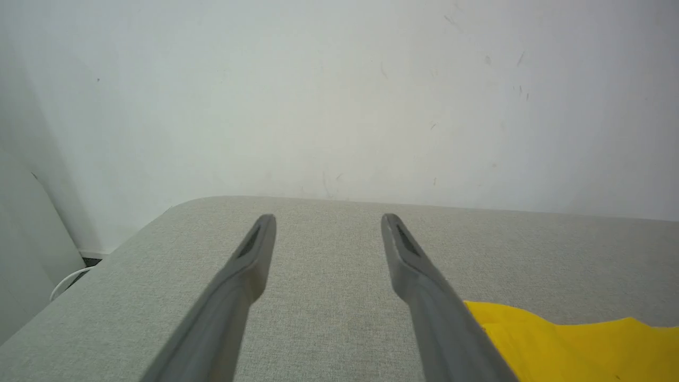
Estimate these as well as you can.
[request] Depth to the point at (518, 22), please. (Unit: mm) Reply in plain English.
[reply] The point at (518, 22) sits 457 mm from the camera.
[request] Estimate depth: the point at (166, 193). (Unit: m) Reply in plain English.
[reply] In camera coordinates, the point at (166, 193) has a depth of 0.720 m.
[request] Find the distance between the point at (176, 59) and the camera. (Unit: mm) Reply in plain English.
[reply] The point at (176, 59) lies at roughly 546 mm from the camera.
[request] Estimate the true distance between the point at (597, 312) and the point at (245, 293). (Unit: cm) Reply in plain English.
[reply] The direct distance between the point at (597, 312) and the point at (245, 293) works out to 33.9 cm.
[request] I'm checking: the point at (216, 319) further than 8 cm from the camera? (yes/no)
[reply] no
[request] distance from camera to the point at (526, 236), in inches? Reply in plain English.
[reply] Relative to the camera, the point at (526, 236) sits at a depth of 14.1 in.
